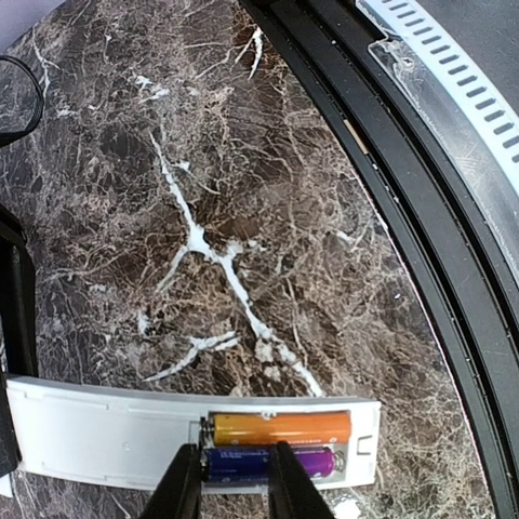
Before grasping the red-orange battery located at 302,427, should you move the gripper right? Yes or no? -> Yes.
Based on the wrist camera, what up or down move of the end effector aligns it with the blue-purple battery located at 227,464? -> 0.4 centimeters down.
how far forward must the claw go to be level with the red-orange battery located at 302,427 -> 1.1 centimeters.
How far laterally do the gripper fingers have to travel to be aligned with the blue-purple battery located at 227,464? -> 0.2 centimeters left.
